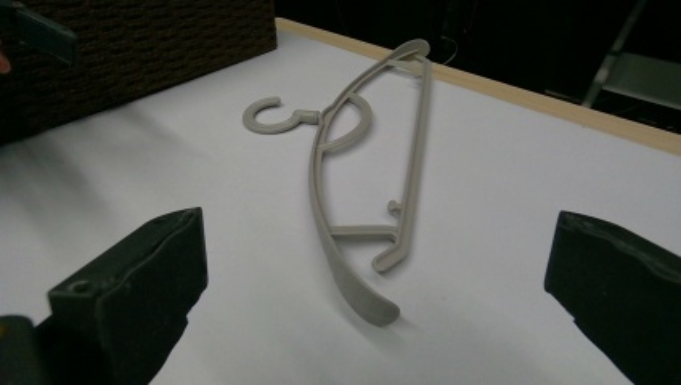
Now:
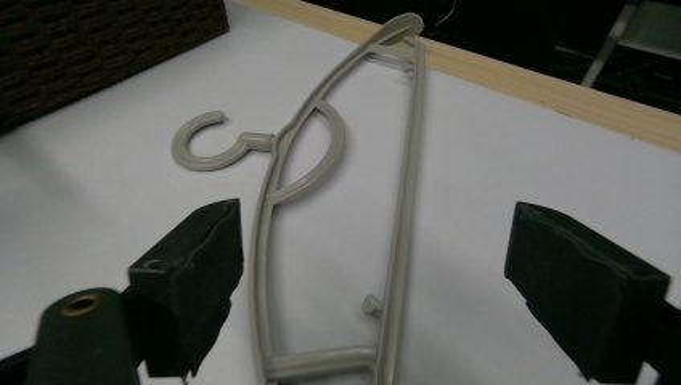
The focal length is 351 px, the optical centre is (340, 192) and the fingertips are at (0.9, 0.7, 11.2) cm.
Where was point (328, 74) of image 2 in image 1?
[358, 76]
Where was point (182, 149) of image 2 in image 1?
[250, 119]
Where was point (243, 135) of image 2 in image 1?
[296, 111]
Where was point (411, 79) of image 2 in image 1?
[420, 84]
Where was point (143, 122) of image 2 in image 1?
[219, 103]
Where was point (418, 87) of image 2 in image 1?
[425, 89]
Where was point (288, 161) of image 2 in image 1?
[330, 128]
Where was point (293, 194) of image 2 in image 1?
[335, 146]
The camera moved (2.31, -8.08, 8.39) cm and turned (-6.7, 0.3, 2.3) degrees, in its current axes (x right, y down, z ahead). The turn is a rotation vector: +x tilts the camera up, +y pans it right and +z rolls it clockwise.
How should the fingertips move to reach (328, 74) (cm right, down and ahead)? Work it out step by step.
Match in image 1: (358, 76)
Lens distortion: small
Without the rotation = (358, 76) rotated by (6.7, -0.3, -2.3) degrees = (351, 28)
Parallax in y = 28 − 74 = -46 px
Pixels from centre = 28 − 192 = -164 px
Depth = (focal length × move down − pixels from centre × move ahead) / parallax = (351 × (-8.08) − (-164) × 8.39) / (-46) = (-2836.08 − (-1375.96)) / (-46) = -1460.12 / (-46) = 31.7 cm
Right of the camera = (x − centre x) × depth / focal length = (328 − 340) × 31.7 / 351 = -1.1 cm
Down from the camera = (y − centre y) × depth / focal length = (74 − 192) × 31.7 / 351 = -10.7 cm
From the fingertips = (right, down, depth) − fingertips = (-1.1, -10.7, 31.7) − (0.9, 0.7, 11.2) = (-2.0, -11.4, 20.5) cm
Is that point where the fingertips would close? no
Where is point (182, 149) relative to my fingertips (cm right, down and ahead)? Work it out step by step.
Match in image 1: (250, 119)
Lens distortion: small
Without the rotation = (250, 119) rotated by (6.7, -0.3, -2.3) degrees = (241, 79)
Parallax in y = 79 − 149 = -70 px
Pixels from centre = 79 − 192 = -113 px
Depth = (focal length × move down − pixels from centre × move ahead) / parallax = (351 × (-8.08) − (-113) × 8.39) / (-70) = (-2836.08 − (-948.07)) / (-70) = -1888.01 / (-70) = 27.0 cm
Right of the camera = (x − centre x) × depth / focal length = (182 − 340) × 27.0 / 351 = -12.2 cm
Down from the camera = (y − centre y) × depth / focal length = (149 − 192) × 27.0 / 351 = -3.3 cm
From the fingertips = (right, down, depth) − fingertips = (-12.2, -3.3, 27.0) − (0.9, 0.7, 11.2) = (-13.1, -4.0, 15.8) cm
Is that point where the fingertips would close? no
